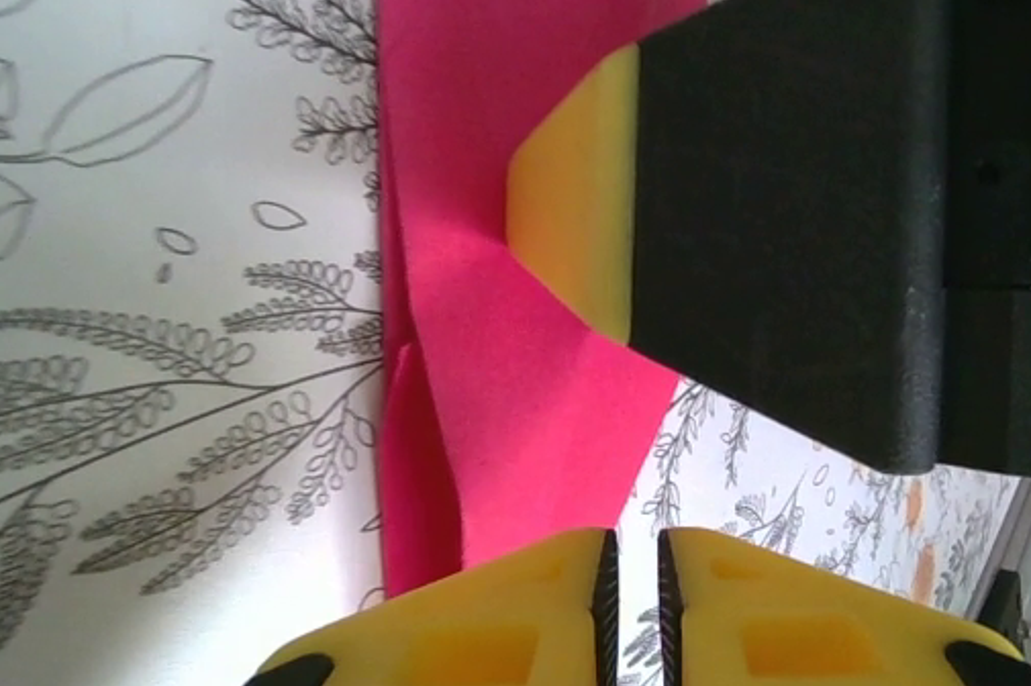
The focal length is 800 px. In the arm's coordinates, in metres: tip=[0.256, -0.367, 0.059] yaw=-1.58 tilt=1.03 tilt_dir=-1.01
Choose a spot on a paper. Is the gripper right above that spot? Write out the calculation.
Paper: at (517, 47)
Going straight down, the gripper lands at: (408, 509)
Offset right in the image ~ 0.018 m
Offset up in the image ~ 0.073 m
Image right, in the arm's axes = (cos(yaw), sin(yaw)) = (cos(-1.58), sin(-1.58)) = (-0.009, -1.000)
Image up, in the arm's axes = (-sin(yaw), cos(yaw)) = (1.000, -0.009)
Move = offset right * image right + offset up * image up = 0.018 * (-0.009, -1.000) + 0.073 * (1.000, -0.009) = (0.073, -0.019) m
Target = tip + move = (0.256, -0.367) + (0.073, -0.019) = (0.329, -0.386) m
Length of the move = sqrt(0.073**2 + (-0.019)**2) = 0.075 m
Lined up (within 0.02 m)? 0.075 >= 0.02, so no
